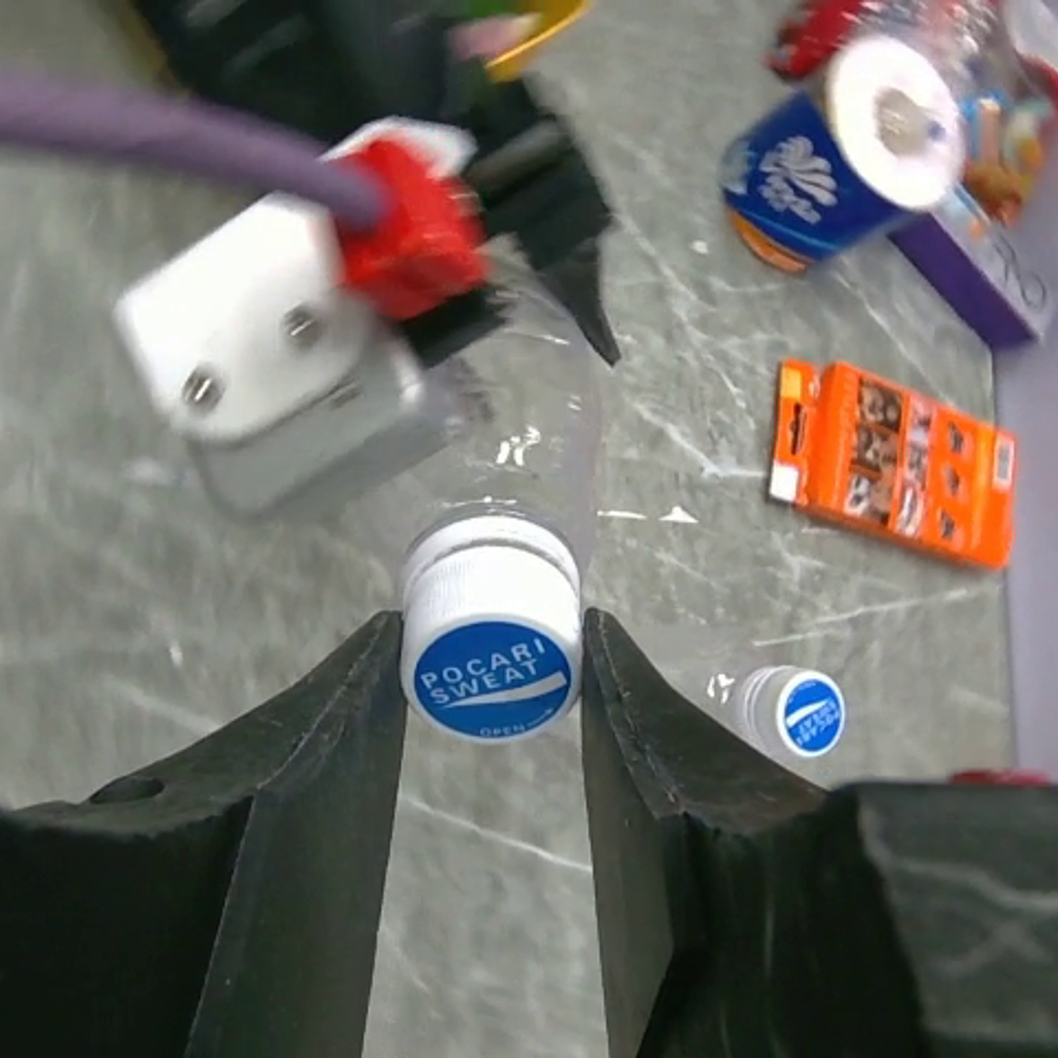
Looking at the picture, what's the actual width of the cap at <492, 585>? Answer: Somewhere near 2.7 centimeters.
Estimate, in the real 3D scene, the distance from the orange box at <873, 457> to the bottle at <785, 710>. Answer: It comes to 32.9 centimeters.
